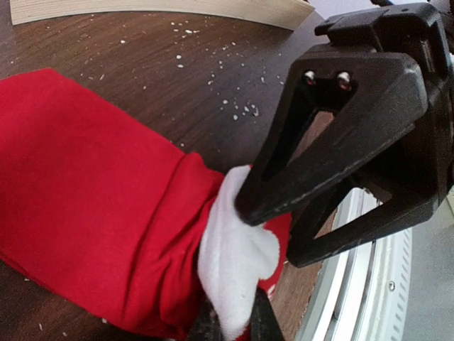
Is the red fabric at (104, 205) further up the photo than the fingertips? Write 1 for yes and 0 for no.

1

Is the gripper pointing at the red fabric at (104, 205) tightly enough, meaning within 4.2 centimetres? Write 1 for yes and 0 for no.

0

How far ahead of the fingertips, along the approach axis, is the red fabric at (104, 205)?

around 1 centimetre

